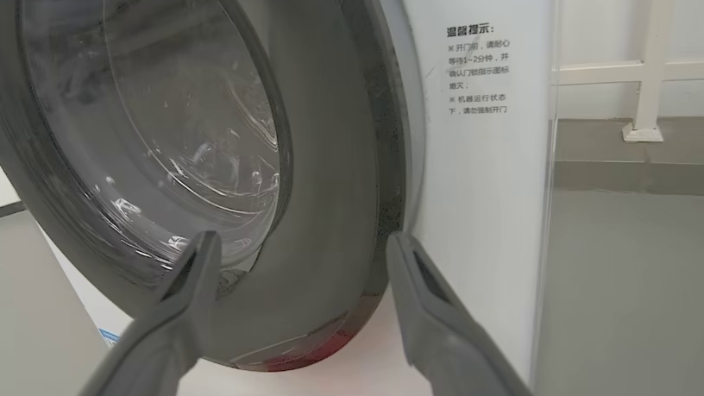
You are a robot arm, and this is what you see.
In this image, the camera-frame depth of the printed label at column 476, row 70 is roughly 22.8 cm.
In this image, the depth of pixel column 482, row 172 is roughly 25.7 cm.
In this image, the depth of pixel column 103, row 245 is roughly 44.0 cm.
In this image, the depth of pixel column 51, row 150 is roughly 42.2 cm.
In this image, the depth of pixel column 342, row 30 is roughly 19.7 cm.
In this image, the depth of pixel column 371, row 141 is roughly 22.3 cm.
